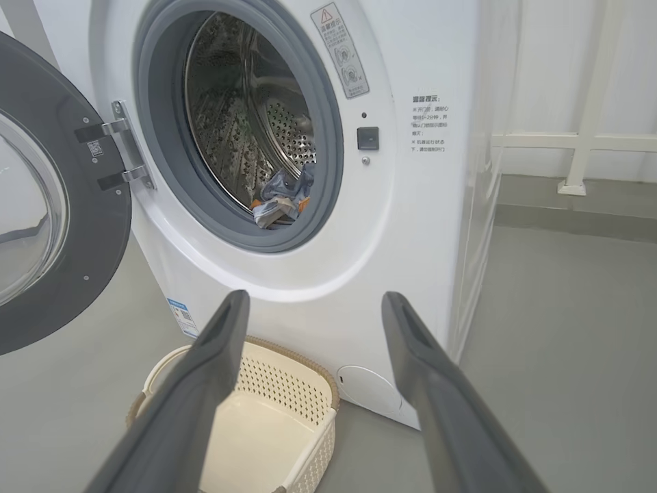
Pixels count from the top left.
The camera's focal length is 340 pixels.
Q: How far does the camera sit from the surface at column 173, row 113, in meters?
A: About 0.537 meters
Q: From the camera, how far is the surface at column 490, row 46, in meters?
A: About 0.299 meters
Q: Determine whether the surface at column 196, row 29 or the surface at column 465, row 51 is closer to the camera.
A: The surface at column 465, row 51
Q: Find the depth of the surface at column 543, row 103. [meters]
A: About 1.133 meters
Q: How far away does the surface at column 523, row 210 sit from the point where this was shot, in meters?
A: About 1.096 meters
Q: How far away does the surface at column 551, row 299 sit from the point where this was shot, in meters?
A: About 0.813 meters
